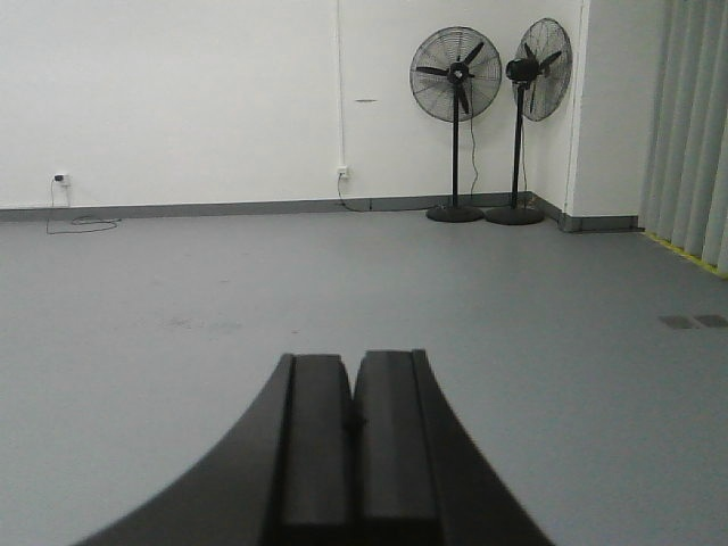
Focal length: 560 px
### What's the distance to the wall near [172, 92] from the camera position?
Roughly 384 centimetres

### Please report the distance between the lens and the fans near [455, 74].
Roughly 361 centimetres

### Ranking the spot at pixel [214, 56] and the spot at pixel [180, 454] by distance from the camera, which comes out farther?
The spot at pixel [214, 56]

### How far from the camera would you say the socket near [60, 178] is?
Roughly 401 centimetres

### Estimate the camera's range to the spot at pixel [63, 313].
Roughly 253 centimetres

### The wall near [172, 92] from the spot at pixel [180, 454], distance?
Roughly 290 centimetres

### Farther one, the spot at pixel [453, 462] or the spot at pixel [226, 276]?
The spot at pixel [226, 276]

